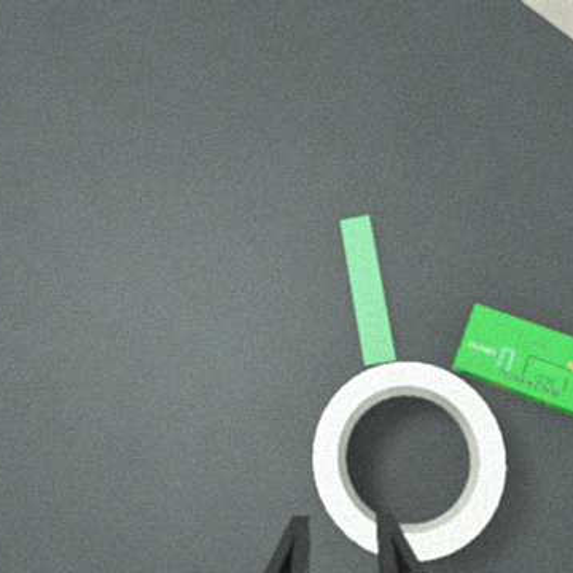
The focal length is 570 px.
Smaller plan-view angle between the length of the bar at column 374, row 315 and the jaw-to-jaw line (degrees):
83
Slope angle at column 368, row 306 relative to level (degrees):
0
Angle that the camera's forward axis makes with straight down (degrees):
21
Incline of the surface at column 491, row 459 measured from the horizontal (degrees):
0
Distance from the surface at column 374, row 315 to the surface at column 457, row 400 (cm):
9
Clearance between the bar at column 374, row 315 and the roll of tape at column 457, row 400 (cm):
1
